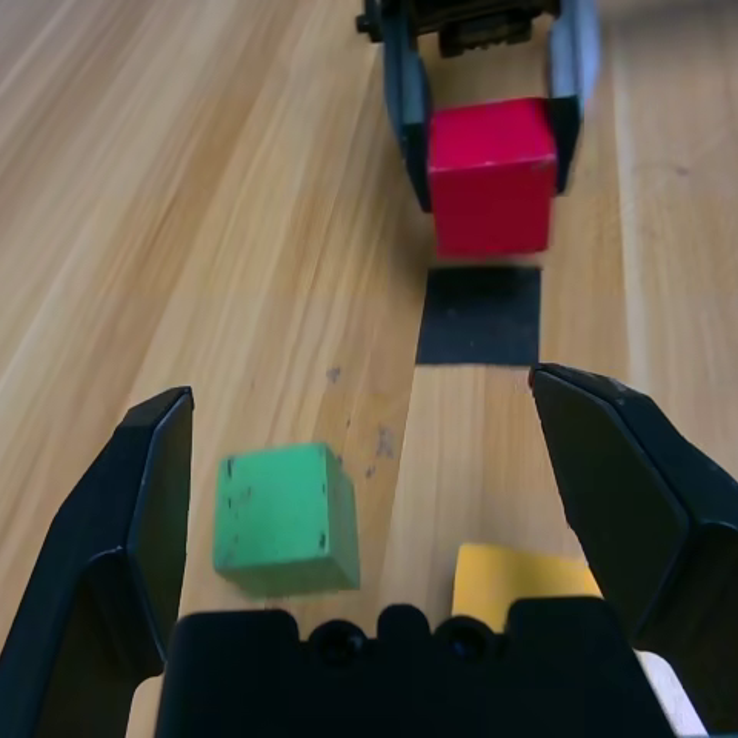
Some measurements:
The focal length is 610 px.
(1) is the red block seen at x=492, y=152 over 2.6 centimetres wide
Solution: yes
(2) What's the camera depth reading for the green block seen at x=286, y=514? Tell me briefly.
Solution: Depth: 19 centimetres.
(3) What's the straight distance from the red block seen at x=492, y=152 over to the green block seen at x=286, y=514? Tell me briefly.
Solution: I'd say 14 centimetres.
